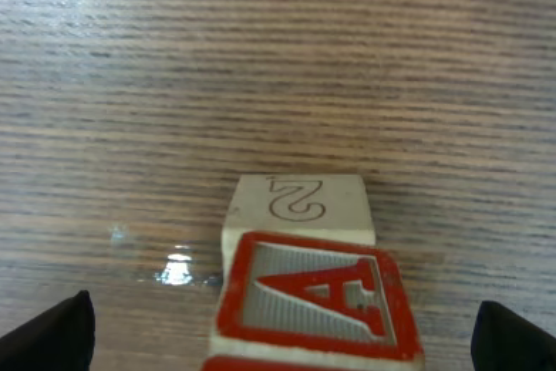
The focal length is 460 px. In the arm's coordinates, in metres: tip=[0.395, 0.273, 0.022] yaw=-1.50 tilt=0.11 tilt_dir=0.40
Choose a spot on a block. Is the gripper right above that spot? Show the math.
Block: at (314, 312)
Going straight down, the gripper lands at: (288, 245)
Gap right in the picture ≈ 0.006 m
Gap up in the picture ≈ 0.018 m (as if seen from straight overhead; perspective puts the point's pixel below the landing spot)
Picture right, in the arm's axes = (cos(yaw), sin(yaw)) = (cos(-1.50), sin(-1.50)) = (0.071, -0.997)
Picture up, in the arm's axes = (-sin(yaw), cos(yaw)) = (0.997, 0.071)
Move = gap right × picture right + gap up × picture up = 0.006 × (0.071, -0.997) + 0.018 × (0.997, 0.071) = (0.018, -0.005) m
Goal = tip + move = (0.395, 0.273) + (0.018, -0.005) = (0.413, 0.268) m
Length of the move = √(0.018² + (-0.005)²) = 0.019 m
Lined up (within 0.02 m)? 0.019 < 0.02, so yes
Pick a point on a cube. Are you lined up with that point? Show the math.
Cube: at (309, 205)
Going straight down, the gripper lands at: (288, 245)
Gap right in the picture ≈ 0.005 m
Gap up in the picture ≈ 0.020 m
Picture right, in the arm's axes = (cos(yaw), sin(yaw)) = (cos(-1.50), sin(-1.50)) = (0.071, -0.997)
Picture up, in the arm's axes = (-sin(yaw), cos(yaw)) = (0.997, 0.071)
Move = gap right × picture right + gap up × picture up = 0.005 × (0.071, -0.997) + 0.020 × (0.997, 0.071) = (0.020, -0.004) m
Goal = tip + move = (0.395, 0.273) + (0.020, -0.004) = (0.415, 0.269) m
Length of the move = √(0.020² + (-0.004)²) = 0.02040 m
Lined up (within 0.02 m)? 0.02040 ≥ 0.02, so no
